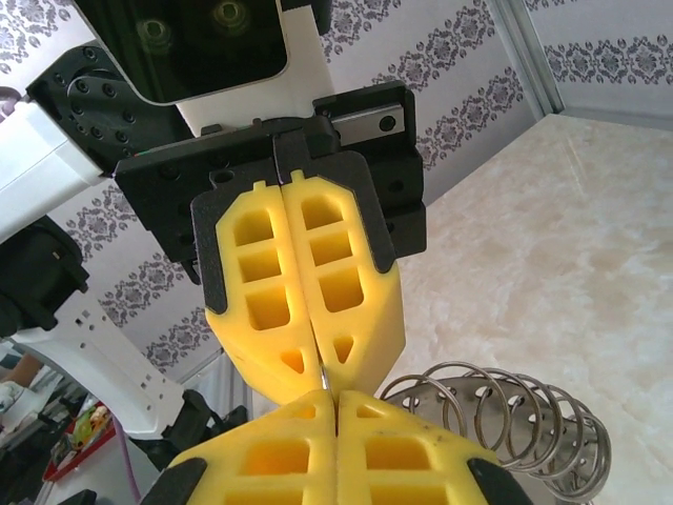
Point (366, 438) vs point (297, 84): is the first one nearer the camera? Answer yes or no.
yes
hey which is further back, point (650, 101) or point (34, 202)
point (650, 101)
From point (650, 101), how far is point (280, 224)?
about 69.8 centimetres
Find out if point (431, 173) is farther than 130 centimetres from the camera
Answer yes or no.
no
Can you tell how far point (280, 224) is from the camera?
about 11.1 centimetres
